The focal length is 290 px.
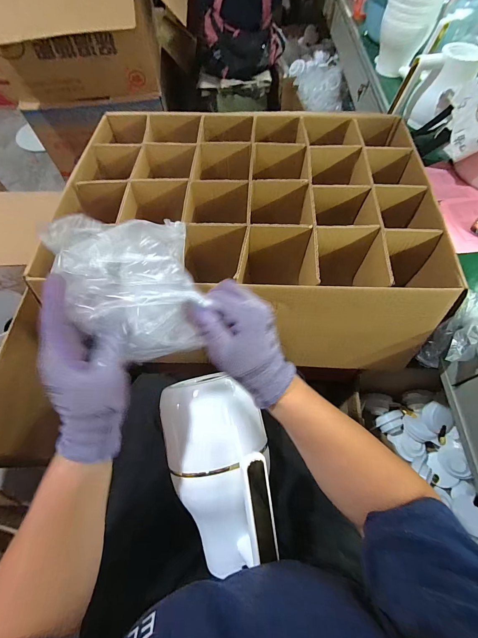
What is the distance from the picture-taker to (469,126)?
567mm

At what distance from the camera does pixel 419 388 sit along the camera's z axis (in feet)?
2.728

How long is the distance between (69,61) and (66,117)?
0.232 meters

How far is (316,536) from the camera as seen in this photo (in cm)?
40.0

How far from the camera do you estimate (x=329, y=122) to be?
67.5 cm

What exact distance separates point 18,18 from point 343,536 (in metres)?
1.691

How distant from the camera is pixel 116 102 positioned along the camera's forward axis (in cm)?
130.4

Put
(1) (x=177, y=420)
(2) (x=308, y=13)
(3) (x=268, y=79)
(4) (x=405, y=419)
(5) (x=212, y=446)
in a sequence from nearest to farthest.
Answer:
(5) (x=212, y=446) → (1) (x=177, y=420) → (4) (x=405, y=419) → (3) (x=268, y=79) → (2) (x=308, y=13)

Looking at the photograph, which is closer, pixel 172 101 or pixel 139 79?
pixel 139 79

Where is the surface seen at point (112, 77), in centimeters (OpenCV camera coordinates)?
(-52.4, -100.2, 122.2)

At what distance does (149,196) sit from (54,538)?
21.60 inches

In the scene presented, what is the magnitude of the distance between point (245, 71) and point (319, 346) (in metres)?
1.484

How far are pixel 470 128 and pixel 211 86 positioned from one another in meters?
1.214

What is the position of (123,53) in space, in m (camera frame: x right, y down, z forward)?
(-0.454, -1.044, 1.158)

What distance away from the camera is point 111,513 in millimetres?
406

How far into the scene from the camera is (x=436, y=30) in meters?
0.761

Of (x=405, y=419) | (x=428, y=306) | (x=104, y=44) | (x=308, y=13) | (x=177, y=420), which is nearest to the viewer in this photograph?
(x=177, y=420)

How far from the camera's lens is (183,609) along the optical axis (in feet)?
0.815

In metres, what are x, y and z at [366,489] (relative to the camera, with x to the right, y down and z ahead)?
(0.130, 0.175, 0.301)

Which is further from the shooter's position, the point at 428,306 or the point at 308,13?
the point at 308,13

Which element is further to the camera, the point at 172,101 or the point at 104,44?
the point at 172,101

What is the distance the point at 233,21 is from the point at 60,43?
695mm

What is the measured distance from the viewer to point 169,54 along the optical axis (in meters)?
1.554
